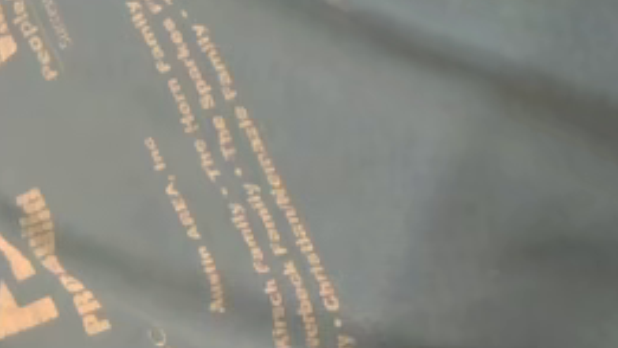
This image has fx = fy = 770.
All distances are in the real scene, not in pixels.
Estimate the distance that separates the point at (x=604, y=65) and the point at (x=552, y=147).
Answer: 2.1 cm
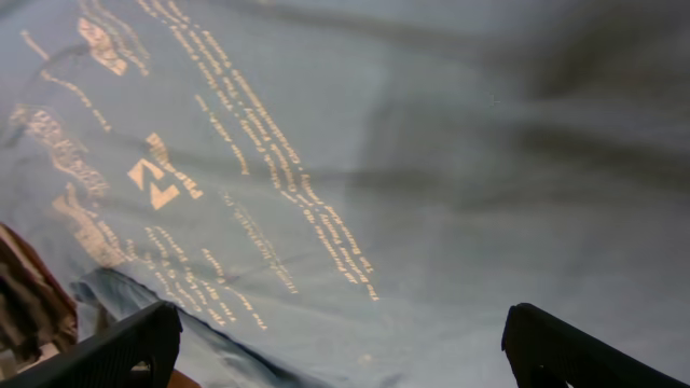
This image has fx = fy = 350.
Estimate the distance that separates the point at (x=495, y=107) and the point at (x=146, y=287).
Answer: 35.9 cm
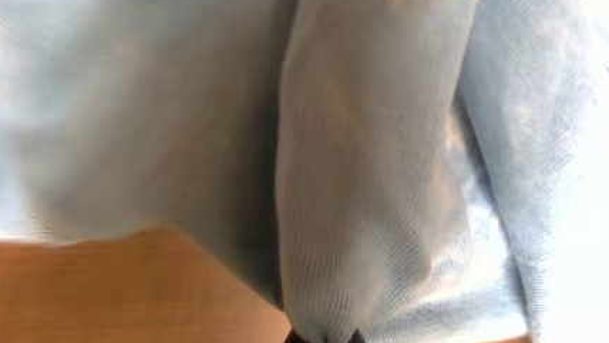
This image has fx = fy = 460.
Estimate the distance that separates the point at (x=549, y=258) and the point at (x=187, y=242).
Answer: 10.9 cm
